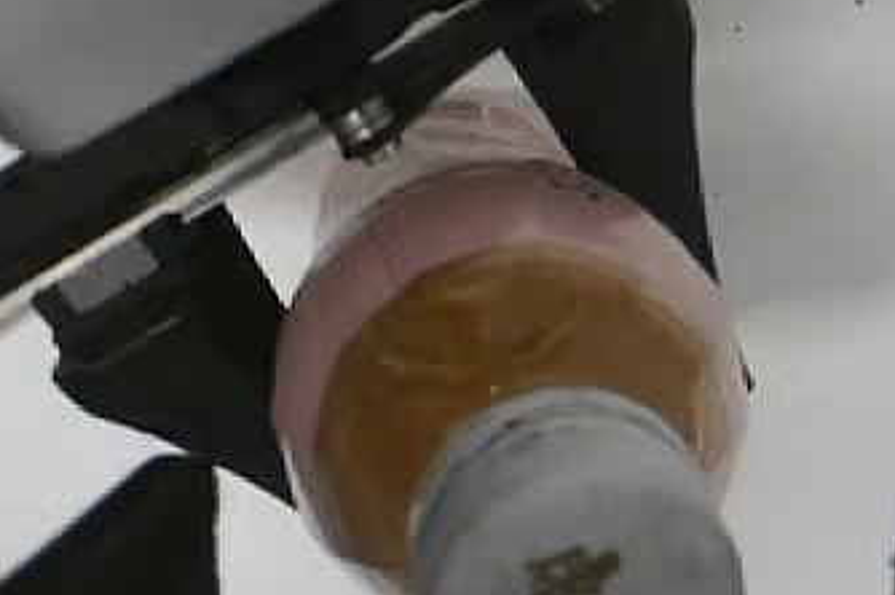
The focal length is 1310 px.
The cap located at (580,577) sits 4.4 in from the camera.
